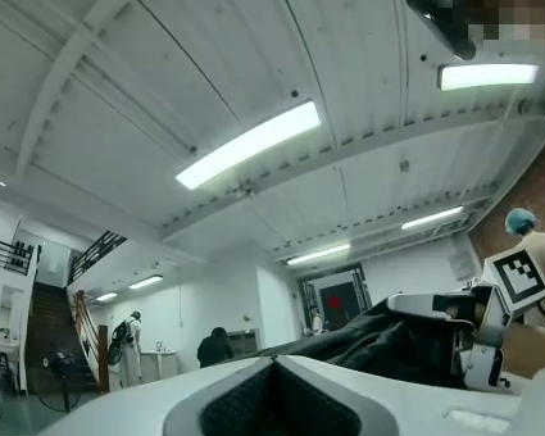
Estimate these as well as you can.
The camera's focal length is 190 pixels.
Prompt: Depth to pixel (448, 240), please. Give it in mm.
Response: Around 4637 millimeters

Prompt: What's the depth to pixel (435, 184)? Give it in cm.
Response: Around 287.4 centimeters

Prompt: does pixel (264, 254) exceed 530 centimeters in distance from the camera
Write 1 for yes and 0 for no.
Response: 0

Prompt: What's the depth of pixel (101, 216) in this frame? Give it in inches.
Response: Around 87.1 inches

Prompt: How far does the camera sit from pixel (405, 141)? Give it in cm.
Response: Around 193.5 centimeters

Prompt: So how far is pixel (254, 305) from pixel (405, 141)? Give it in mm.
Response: Around 3299 millimeters

